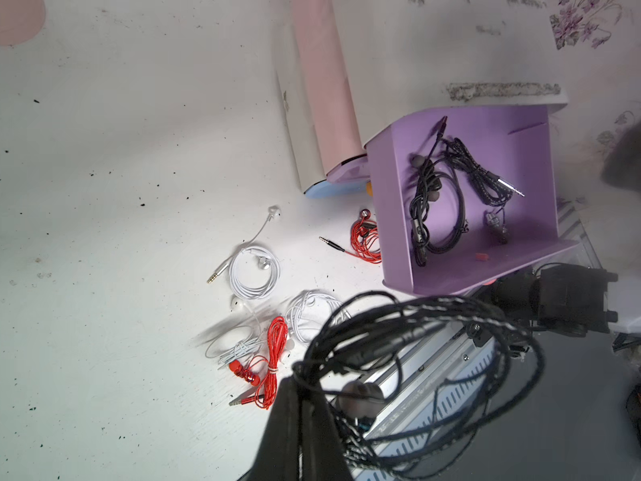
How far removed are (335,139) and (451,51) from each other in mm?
111

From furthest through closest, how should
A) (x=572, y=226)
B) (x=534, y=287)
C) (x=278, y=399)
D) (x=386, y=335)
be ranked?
(x=572, y=226), (x=534, y=287), (x=386, y=335), (x=278, y=399)

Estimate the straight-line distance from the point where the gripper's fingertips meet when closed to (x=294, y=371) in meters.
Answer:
0.017

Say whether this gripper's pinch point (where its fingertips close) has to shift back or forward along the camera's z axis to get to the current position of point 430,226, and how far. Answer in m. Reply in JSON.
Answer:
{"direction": "forward", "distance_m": 0.182}

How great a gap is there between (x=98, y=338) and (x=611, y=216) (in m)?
0.925

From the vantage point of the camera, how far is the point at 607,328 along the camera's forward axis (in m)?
0.361

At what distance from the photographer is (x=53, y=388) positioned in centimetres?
25.4

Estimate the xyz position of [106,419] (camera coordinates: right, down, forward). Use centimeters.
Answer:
(-22.3, 17.4, 26.8)

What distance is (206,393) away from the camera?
30.8cm

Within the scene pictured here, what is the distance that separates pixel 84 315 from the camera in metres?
0.271

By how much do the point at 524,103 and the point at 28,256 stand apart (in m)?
0.479

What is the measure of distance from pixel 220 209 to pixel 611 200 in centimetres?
77.8

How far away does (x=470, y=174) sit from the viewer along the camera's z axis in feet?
0.954

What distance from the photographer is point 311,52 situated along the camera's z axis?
279mm

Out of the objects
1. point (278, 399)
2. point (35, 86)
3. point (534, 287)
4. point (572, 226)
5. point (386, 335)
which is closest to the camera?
point (278, 399)

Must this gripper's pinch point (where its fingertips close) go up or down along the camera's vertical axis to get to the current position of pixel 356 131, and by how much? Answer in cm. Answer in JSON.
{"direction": "up", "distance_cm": 14.2}

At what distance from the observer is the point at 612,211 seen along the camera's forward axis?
0.606 m

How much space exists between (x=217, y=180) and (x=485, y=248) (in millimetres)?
325

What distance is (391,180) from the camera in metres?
0.213

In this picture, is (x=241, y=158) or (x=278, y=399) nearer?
(x=278, y=399)

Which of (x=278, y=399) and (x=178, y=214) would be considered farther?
(x=178, y=214)

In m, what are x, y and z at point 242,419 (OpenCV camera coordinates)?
(-0.094, 0.201, 0.320)

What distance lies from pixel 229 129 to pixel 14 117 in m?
0.224

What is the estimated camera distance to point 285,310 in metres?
0.357

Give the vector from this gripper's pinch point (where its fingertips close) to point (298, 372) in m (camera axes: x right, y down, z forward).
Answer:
(-0.003, 0.000, 0.012)

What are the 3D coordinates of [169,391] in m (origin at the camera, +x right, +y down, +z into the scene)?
(-0.170, 0.158, 0.293)

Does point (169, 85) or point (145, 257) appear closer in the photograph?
point (145, 257)
